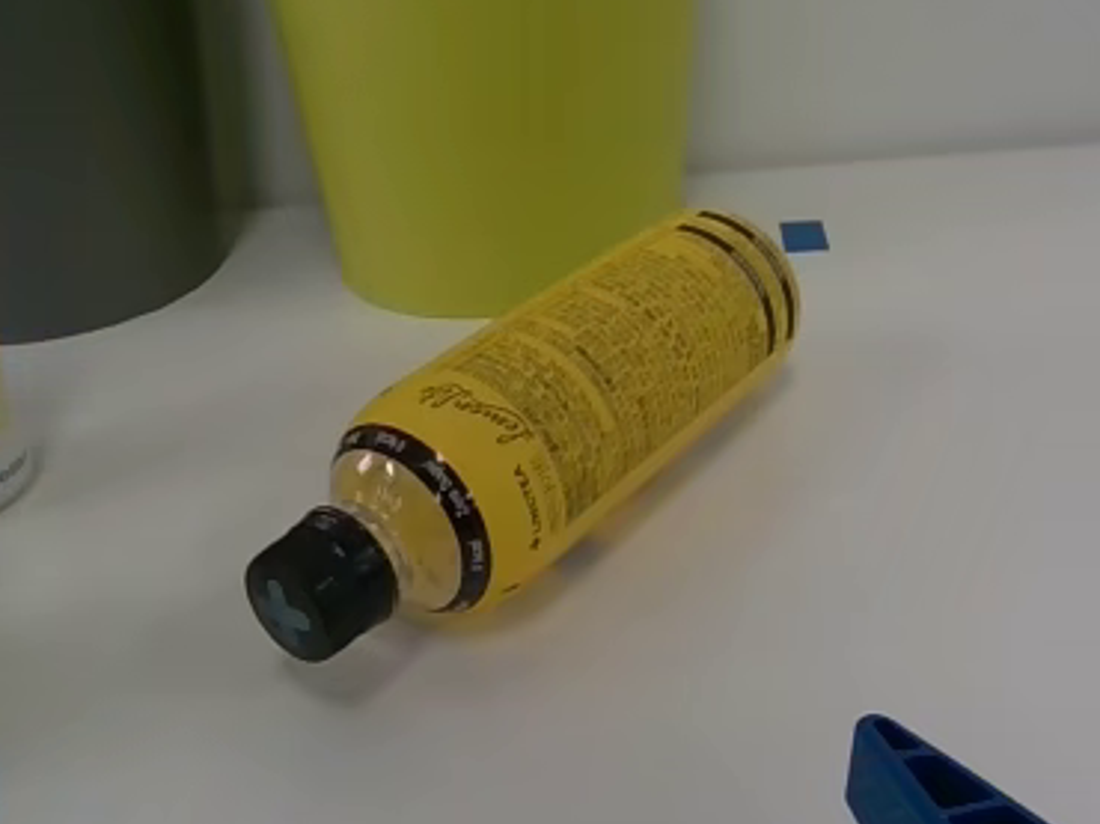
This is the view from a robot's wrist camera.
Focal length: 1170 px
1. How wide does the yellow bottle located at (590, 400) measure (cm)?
6.1
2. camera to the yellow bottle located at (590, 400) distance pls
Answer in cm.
30.5
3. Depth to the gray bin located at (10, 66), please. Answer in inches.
18.4
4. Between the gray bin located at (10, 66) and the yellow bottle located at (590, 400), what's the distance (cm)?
30.0
